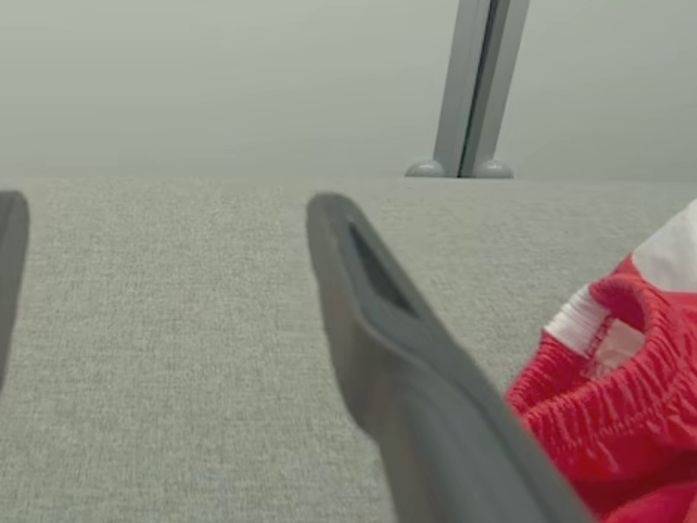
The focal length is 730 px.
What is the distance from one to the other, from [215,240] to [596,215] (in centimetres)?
22.1

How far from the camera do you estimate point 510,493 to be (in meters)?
0.070

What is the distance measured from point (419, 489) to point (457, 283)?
0.973ft

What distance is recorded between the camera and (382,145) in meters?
0.775

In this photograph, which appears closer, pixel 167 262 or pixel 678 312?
pixel 678 312

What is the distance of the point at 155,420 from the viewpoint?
0.270 metres

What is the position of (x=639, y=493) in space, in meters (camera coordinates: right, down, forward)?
(0.083, 0.067, 0.243)

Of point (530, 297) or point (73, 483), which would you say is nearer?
point (73, 483)

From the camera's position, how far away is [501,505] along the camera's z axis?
0.069 meters

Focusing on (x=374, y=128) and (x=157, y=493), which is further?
(x=374, y=128)

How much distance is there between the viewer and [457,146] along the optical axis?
799 millimetres

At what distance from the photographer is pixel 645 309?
242 millimetres

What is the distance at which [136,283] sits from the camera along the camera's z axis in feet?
1.111

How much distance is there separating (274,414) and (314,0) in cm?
50.0

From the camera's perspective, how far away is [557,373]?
253mm

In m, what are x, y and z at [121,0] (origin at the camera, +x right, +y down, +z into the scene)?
(-0.211, -0.246, 0.644)

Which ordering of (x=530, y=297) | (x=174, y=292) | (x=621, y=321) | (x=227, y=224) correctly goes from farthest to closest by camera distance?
(x=227, y=224) → (x=530, y=297) → (x=174, y=292) → (x=621, y=321)

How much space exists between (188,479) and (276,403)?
0.047 metres

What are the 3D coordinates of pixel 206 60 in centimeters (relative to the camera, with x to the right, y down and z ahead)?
(-13.6, -19.7, 69.2)

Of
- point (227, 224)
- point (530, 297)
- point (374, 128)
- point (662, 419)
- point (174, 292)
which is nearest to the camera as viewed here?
point (662, 419)

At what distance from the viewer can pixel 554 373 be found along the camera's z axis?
253mm

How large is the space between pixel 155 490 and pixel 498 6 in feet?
2.024
